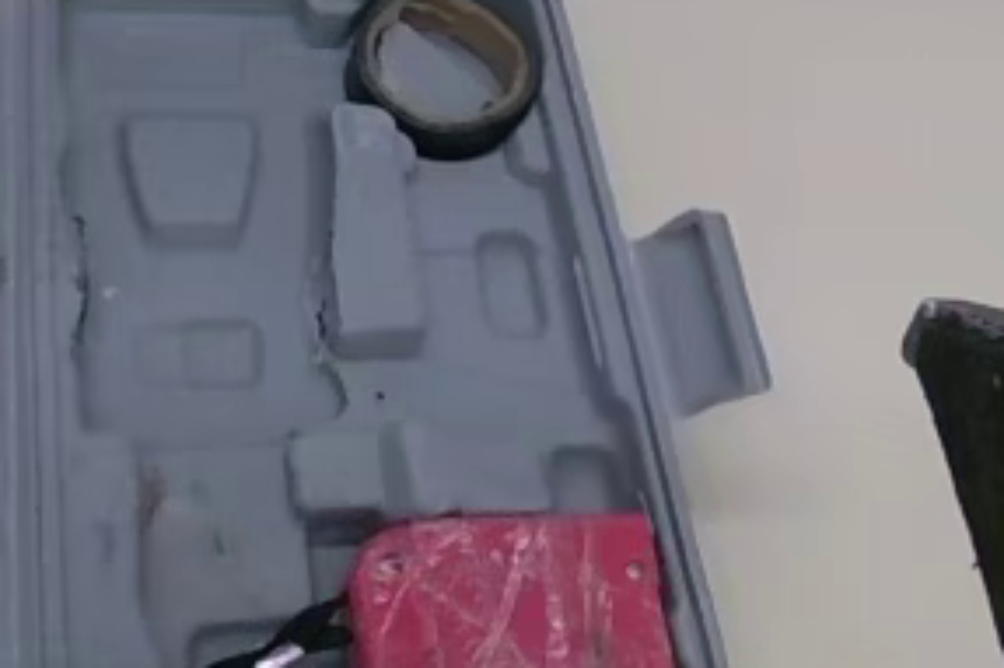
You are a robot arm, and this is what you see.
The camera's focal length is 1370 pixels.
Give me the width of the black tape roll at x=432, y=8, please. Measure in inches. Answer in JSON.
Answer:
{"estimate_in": 1.7}
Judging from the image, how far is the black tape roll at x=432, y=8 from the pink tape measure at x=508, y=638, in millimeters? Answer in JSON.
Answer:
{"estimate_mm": 142}
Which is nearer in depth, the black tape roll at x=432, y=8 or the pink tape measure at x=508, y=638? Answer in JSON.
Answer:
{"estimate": "pink tape measure"}
